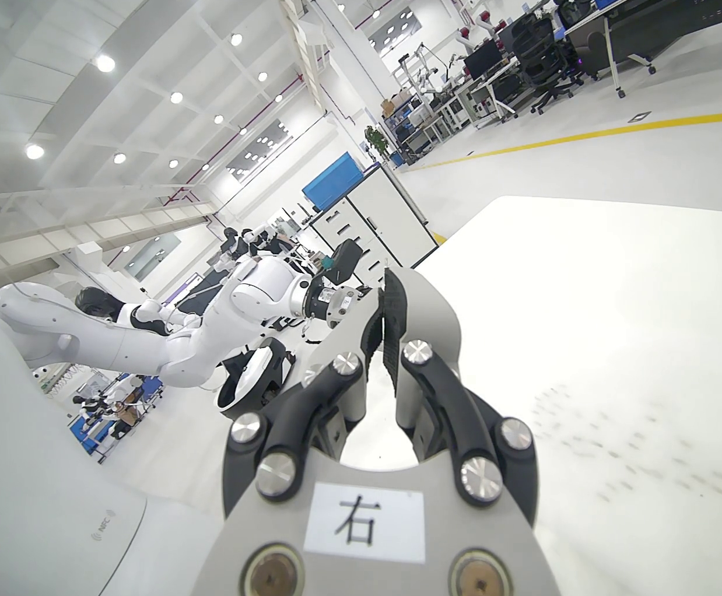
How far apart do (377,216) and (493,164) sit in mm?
1934

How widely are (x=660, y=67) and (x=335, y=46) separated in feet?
14.865

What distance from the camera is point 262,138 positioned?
19.081ft

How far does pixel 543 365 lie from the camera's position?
30.0cm

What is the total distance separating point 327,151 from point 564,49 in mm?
4364

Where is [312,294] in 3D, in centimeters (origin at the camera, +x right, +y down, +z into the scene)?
(-7.8, -0.8, 46.9)

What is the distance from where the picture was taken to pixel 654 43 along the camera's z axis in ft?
5.976

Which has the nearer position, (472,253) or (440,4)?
(472,253)

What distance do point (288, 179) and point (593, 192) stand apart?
5603 millimetres

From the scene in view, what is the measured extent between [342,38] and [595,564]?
20.593 ft

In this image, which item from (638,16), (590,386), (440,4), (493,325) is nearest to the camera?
(590,386)

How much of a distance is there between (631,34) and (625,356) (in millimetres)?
3479

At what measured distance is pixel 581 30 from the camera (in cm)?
265.2

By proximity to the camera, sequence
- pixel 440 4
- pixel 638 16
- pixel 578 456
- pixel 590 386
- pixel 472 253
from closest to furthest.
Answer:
pixel 578 456 < pixel 590 386 < pixel 472 253 < pixel 638 16 < pixel 440 4

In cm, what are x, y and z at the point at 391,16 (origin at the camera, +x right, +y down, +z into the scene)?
(61.8, -574.7, 511.6)

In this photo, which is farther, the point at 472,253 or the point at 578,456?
the point at 472,253

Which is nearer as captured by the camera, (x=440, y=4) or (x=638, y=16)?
(x=638, y=16)

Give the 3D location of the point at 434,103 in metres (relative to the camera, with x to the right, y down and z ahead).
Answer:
(1.563, -4.095, 5.526)

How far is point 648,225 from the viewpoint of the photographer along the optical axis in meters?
0.319

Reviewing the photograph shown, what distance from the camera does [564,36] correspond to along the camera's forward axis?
2971mm

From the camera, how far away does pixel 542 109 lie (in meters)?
3.548

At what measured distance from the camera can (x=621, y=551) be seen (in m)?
0.164

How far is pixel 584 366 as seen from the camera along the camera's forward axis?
26.8 centimetres
